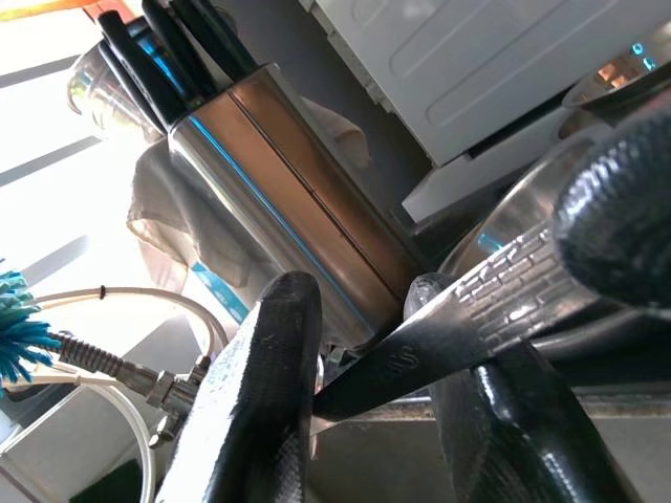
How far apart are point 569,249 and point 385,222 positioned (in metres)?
0.320

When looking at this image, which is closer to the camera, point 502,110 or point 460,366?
point 460,366

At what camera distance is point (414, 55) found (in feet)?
1.838

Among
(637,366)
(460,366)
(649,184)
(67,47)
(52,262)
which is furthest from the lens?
(67,47)

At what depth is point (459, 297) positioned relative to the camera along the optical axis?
0.068m

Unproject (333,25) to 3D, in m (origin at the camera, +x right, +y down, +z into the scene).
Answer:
(-0.007, -0.318, 0.599)

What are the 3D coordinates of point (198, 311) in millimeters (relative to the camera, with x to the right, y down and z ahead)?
(-128, 57, 386)

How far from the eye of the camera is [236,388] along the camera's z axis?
0.059 meters

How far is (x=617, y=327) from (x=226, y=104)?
302 mm

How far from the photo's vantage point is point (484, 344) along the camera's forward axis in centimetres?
6.7

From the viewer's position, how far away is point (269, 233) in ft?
1.116

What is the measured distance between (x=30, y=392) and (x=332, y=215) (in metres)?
0.370

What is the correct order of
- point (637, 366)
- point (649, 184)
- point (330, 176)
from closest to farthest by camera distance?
point (649, 184) → point (637, 366) → point (330, 176)

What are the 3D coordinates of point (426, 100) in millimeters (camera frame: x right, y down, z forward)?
(121, -206, 584)

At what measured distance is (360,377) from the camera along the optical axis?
81 mm

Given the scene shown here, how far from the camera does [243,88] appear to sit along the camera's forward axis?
0.346 meters

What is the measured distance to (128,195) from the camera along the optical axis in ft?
1.354

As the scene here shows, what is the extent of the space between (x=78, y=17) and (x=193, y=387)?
22.88 inches

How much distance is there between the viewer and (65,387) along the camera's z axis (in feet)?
1.439

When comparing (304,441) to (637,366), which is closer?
(304,441)

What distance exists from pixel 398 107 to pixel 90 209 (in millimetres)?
431

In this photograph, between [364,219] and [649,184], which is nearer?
[649,184]

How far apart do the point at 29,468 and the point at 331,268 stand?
1.098 ft
